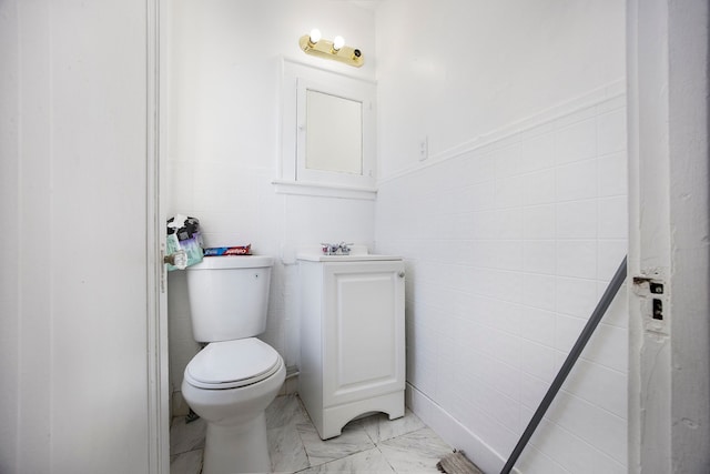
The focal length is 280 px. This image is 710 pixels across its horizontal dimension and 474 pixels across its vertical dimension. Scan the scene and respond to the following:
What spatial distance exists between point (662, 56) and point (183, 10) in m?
1.96

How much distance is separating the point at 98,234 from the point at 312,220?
4.38ft

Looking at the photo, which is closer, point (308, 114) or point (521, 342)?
point (521, 342)

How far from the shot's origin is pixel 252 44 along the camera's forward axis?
1596 millimetres

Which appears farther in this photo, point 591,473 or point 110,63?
point 591,473

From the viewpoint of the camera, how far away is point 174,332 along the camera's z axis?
1.41 meters

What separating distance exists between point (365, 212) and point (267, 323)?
901mm

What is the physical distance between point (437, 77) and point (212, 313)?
154 cm

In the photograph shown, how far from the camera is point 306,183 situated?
1.67 meters

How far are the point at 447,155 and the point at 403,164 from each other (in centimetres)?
36

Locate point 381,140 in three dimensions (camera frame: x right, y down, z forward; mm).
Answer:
(170, -629, 1818)

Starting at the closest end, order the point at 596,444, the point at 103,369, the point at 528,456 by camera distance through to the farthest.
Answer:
the point at 103,369 < the point at 596,444 < the point at 528,456

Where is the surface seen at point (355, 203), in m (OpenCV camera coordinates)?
(0.00, -0.22, 1.81)

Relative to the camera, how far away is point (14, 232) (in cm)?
25

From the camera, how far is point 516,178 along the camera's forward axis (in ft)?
3.18

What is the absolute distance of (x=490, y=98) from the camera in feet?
3.50

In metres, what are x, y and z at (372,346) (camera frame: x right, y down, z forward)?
(0.08, 0.53, 1.34)

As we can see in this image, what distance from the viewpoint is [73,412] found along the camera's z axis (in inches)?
12.5

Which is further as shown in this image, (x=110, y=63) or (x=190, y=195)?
(x=190, y=195)

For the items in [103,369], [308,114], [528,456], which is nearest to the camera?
[103,369]

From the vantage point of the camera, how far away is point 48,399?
0.28 meters

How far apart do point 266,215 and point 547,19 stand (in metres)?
1.45

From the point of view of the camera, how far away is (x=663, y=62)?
26 centimetres
